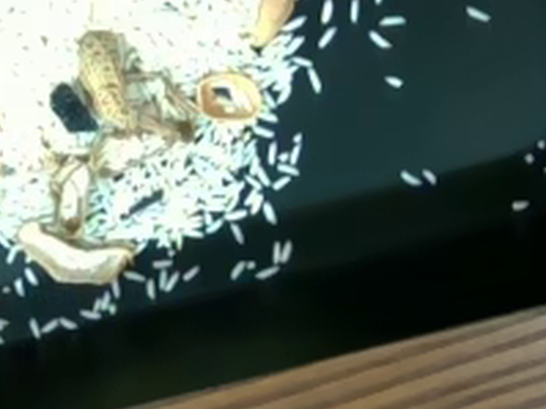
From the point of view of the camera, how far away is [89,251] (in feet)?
0.845

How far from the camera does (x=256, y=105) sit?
25.0cm

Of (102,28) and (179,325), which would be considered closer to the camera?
(102,28)

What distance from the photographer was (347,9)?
24.8 centimetres

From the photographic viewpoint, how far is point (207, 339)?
0.261 metres

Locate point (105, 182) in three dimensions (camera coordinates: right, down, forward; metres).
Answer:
(-0.048, -0.006, 0.252)

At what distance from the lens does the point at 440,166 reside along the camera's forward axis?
264 mm

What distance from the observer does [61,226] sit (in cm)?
25.4

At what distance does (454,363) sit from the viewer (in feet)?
0.934

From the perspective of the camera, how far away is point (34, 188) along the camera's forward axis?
0.819 ft

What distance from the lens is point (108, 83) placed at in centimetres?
24.1

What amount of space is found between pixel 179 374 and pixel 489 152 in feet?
0.348

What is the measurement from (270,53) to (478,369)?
4.54 inches

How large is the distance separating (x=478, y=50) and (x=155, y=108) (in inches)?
3.48

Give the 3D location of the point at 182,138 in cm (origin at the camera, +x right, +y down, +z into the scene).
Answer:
(-2.6, -1.9, 25.1)

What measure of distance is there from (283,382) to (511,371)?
2.64 inches

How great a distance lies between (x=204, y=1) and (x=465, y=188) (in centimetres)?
9.1

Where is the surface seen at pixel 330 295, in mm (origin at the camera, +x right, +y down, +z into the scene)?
(15, 26, 265)

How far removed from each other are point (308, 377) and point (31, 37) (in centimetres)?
13.2
